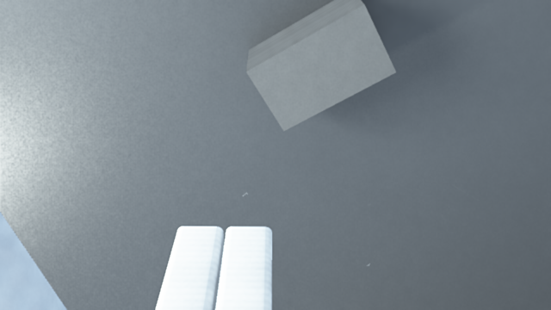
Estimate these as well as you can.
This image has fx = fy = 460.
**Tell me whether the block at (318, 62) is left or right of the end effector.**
My answer: right.

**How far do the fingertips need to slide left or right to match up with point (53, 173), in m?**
About 0.118 meters to the left, I think.

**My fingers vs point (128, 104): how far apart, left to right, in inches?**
Probably 2.7 inches to the left.

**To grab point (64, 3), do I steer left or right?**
From what I can see, left.

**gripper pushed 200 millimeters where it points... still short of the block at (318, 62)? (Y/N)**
N

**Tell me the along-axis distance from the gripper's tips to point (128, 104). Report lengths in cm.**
Point (128, 104): 15.1 centimeters.

